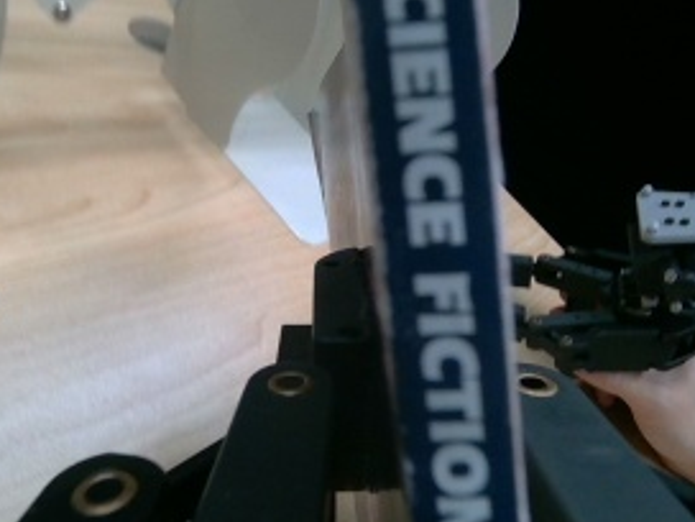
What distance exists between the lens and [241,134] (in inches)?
14.99

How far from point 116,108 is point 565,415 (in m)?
0.337

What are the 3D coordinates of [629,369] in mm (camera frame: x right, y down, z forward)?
(158, 61, 316)

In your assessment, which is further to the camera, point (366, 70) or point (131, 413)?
point (131, 413)

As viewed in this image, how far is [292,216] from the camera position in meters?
0.351

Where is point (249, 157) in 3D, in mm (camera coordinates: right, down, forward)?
(-66, -69, 369)

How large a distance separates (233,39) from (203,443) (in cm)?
20.7

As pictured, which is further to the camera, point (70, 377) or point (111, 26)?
point (111, 26)

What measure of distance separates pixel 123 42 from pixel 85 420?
28.6cm

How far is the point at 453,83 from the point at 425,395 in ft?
0.079

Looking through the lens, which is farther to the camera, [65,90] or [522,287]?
[522,287]

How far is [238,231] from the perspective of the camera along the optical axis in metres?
0.319

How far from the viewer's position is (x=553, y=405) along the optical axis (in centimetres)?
7.1

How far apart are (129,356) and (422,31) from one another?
227mm

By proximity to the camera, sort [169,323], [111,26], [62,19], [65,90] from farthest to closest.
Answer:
[111,26]
[65,90]
[62,19]
[169,323]

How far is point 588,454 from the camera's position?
2.40 inches

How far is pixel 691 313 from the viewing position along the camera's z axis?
0.315 m

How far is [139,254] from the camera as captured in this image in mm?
274

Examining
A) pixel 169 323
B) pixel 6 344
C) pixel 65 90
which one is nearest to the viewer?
pixel 6 344

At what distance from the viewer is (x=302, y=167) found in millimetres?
391

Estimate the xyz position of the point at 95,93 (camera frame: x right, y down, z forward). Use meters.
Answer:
(-0.156, -0.104, 0.337)

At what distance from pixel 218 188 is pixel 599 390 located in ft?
0.877

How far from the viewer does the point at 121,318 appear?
246mm
